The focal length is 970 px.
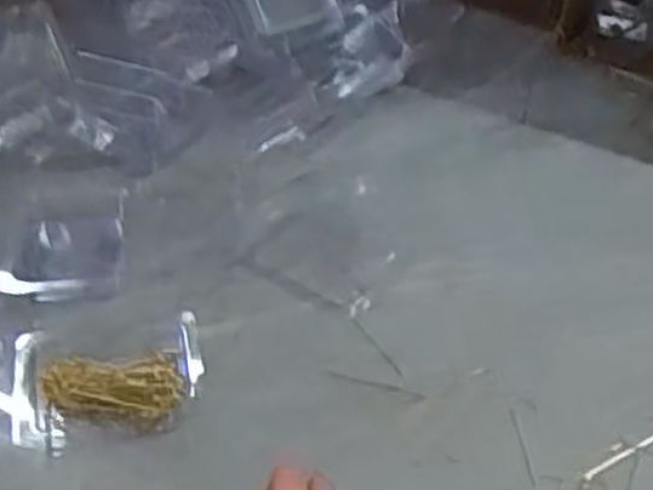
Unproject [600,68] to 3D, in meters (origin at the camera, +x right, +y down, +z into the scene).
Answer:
(0.215, -0.139, 0.755)

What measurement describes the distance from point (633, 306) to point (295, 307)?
0.640 feet

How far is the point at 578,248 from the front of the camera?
0.586 m

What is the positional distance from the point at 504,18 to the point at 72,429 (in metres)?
0.485

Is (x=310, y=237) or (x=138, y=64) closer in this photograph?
(x=310, y=237)

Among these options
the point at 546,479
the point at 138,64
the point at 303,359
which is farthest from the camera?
the point at 138,64

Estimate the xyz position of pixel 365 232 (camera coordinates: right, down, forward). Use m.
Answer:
(0.024, -0.008, 0.598)

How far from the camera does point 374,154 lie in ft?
2.210

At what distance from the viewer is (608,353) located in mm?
525

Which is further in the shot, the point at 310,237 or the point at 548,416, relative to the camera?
the point at 310,237

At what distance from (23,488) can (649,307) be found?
0.351 m

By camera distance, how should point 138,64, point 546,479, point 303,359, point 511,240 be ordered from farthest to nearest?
point 138,64 > point 511,240 > point 303,359 > point 546,479

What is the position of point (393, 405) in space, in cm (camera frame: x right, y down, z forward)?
(3.5, 8.4, 50.4)

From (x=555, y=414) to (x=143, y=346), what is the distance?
0.745ft

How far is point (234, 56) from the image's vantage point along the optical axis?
71.3cm

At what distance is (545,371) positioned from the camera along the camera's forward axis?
51.5 centimetres

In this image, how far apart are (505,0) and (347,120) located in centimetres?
19.4

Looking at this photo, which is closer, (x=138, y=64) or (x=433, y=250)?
(x=433, y=250)

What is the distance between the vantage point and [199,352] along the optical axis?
0.546 meters

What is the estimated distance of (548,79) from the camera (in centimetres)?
74.3

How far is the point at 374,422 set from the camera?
0.498 metres

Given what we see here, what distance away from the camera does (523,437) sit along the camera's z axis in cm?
48.3

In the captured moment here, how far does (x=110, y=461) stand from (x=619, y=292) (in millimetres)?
298
